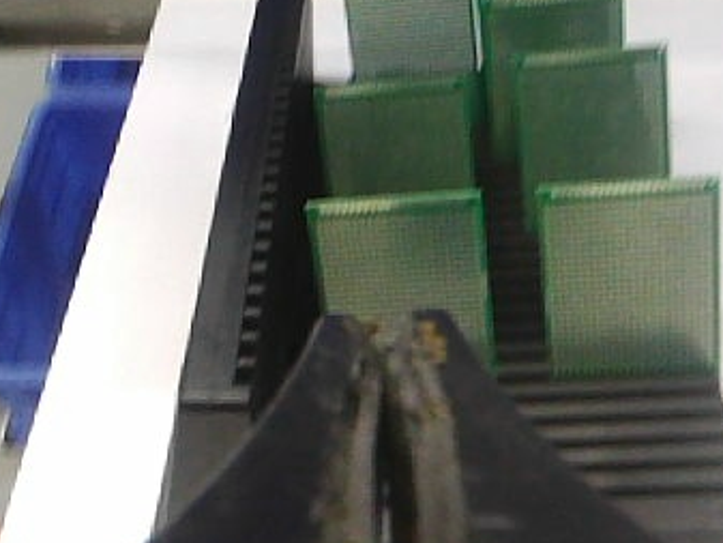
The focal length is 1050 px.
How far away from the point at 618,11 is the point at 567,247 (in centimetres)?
12.7

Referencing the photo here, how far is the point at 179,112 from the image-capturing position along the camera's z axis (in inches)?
21.21

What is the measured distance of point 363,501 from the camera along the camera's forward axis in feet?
0.30

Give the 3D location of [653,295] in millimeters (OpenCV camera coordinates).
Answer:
(104, 8, 377)

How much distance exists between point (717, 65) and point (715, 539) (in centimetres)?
29.8

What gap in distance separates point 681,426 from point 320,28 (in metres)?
0.32

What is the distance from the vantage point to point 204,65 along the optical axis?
0.56m

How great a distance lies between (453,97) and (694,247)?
4.22 inches

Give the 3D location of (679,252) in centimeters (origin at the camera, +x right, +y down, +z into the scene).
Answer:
(11.1, -0.7, 36.7)

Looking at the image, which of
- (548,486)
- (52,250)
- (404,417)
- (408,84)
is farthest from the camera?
(52,250)

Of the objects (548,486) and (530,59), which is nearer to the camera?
(548,486)

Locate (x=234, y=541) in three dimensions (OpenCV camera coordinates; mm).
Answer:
(-8, 18, 73)

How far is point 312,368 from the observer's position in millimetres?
108

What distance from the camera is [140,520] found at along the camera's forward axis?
0.40 m

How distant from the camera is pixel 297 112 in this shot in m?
0.42

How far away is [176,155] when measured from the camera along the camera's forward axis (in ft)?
1.70

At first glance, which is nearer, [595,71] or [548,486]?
[548,486]

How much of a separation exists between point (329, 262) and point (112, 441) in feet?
0.38

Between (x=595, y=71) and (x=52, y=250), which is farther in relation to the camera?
(x=52, y=250)

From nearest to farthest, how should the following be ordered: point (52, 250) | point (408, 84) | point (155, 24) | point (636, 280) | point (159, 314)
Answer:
point (636, 280), point (408, 84), point (159, 314), point (155, 24), point (52, 250)

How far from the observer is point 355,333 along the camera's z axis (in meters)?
0.12

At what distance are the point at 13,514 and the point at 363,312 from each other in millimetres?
146

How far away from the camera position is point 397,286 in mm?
376
